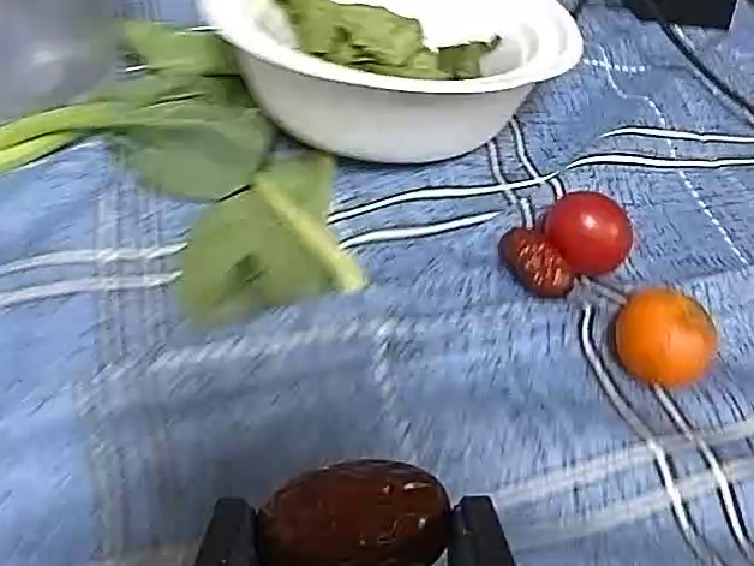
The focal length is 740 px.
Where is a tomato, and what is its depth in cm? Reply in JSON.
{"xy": [587, 225], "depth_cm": 24.1}
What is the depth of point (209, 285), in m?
0.25
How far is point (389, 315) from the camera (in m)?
0.24
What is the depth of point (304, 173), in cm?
27.9
